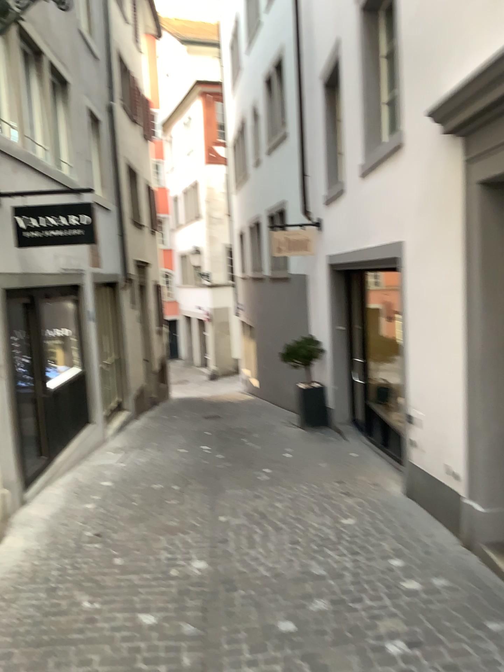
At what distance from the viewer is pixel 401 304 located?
4.80m

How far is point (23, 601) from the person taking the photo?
3361 mm

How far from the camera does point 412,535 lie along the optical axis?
13.3 ft

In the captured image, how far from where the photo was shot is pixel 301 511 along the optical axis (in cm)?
475

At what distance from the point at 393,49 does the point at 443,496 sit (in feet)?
11.7

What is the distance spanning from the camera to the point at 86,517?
15.9 ft

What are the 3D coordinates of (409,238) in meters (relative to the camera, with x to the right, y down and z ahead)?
(1.24, -0.75, 4.46)

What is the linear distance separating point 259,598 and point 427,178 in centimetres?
306

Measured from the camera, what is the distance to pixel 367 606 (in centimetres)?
311

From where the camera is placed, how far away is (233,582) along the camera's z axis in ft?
11.5

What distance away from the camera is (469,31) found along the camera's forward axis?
3316 millimetres

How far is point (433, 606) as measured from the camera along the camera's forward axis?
120 inches

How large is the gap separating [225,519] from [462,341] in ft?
7.88

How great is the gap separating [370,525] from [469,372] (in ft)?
4.89

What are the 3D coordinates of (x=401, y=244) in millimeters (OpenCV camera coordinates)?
(1224, -741, 4629)

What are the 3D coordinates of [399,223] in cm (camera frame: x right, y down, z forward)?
(121, -92, 465)

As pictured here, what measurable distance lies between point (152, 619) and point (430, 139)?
362 centimetres

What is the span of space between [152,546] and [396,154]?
3.64 metres
